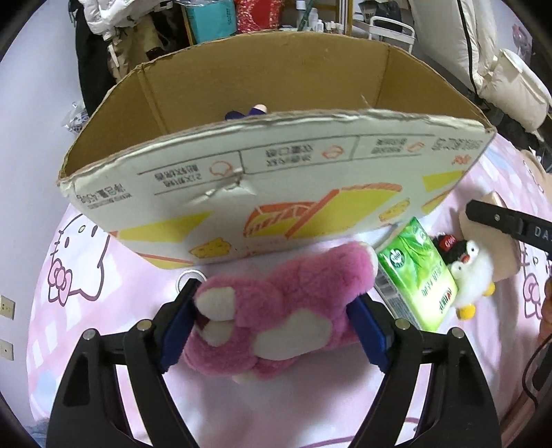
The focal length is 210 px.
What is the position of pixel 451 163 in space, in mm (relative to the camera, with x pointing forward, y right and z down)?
(90, 107, -36)

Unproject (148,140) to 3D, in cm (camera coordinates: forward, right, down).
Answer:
(14.8, -10.6, -7.2)

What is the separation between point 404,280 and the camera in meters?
0.110

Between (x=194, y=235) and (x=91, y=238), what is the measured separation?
17.4 cm

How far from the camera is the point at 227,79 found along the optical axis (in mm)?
155

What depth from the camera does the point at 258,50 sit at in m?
0.135

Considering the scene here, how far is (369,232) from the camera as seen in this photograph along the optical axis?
15.7 centimetres

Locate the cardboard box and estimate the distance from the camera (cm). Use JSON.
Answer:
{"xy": [258, 193], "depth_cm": 8.5}

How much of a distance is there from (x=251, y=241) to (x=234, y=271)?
3.6cm

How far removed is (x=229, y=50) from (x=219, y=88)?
0.040 meters

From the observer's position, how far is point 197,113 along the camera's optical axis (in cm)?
18.0

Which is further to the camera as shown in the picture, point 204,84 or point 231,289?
point 204,84

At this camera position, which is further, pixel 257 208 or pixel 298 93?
pixel 298 93

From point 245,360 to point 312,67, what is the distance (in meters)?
0.231

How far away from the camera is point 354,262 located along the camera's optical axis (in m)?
0.093

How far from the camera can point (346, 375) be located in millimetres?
109

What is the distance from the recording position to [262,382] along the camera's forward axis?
11.1 centimetres

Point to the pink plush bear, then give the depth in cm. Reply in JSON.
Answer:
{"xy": [276, 310], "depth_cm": 8.9}

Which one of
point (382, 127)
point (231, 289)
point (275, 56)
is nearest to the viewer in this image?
point (382, 127)
